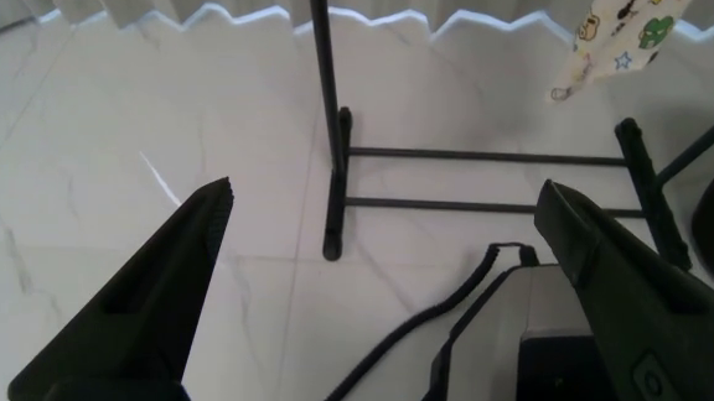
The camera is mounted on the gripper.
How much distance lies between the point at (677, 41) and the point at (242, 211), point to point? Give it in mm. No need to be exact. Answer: ~1334 mm
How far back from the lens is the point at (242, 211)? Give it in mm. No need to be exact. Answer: ~899 mm
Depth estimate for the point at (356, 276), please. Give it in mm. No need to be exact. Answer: ~824 mm
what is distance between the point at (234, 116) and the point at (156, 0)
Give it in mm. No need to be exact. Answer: ~493 mm
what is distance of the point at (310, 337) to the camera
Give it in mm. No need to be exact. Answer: ~765 mm
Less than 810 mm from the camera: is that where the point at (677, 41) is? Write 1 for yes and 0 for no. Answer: 0
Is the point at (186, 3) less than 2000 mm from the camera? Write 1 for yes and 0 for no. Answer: 1
